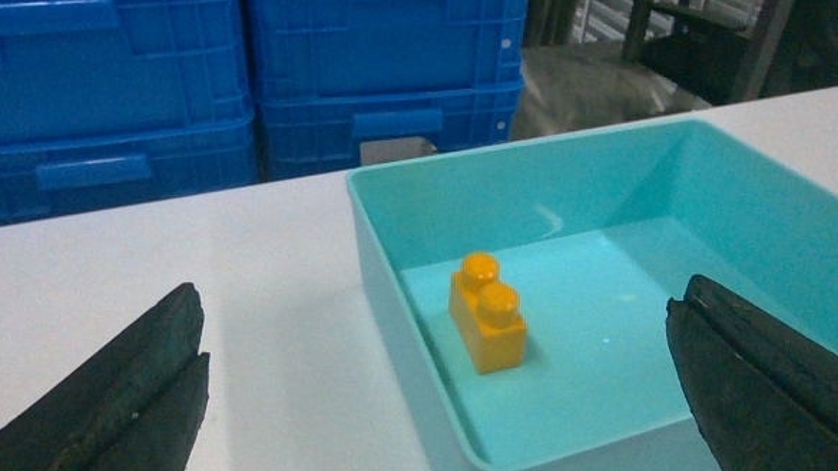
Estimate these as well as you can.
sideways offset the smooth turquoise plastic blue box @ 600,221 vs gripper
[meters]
Approximately 0.174 m right.
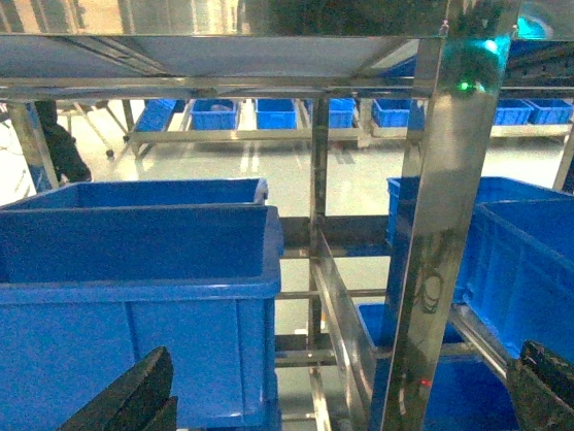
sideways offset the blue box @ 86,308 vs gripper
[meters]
Approximately 0.209 m left.
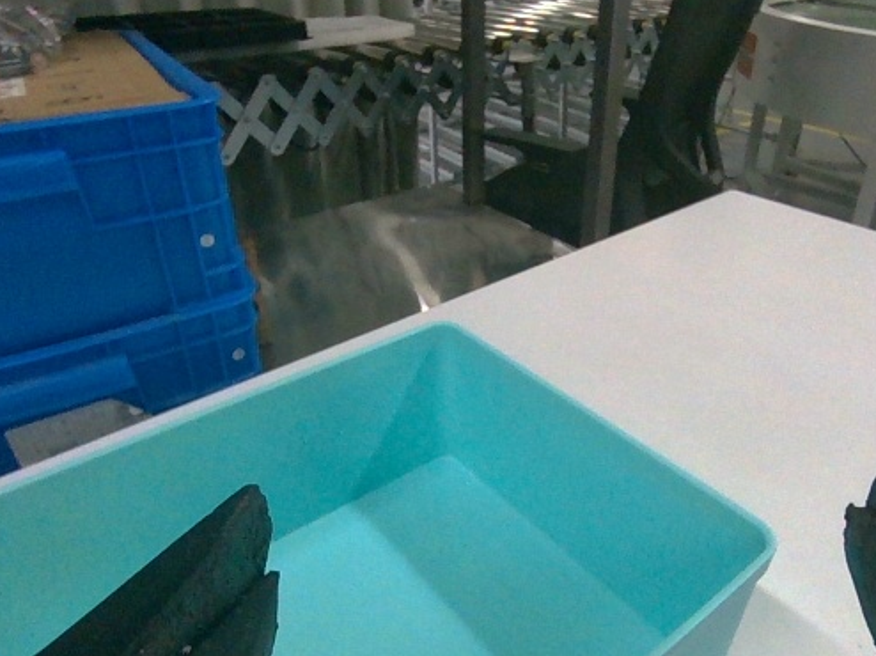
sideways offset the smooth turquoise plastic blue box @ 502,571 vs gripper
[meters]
Approximately 0.010 m left.
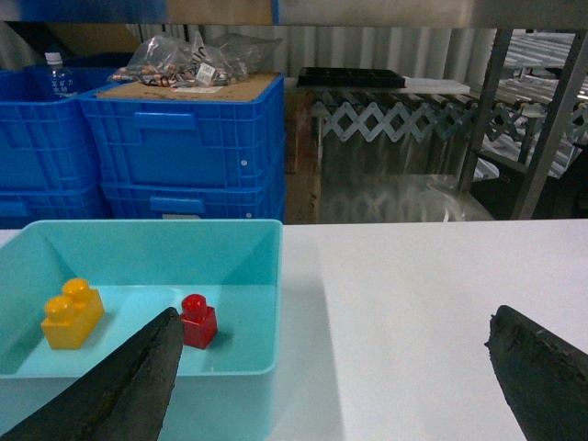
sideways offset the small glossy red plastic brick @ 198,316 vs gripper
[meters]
Approximately 0.119 m left.
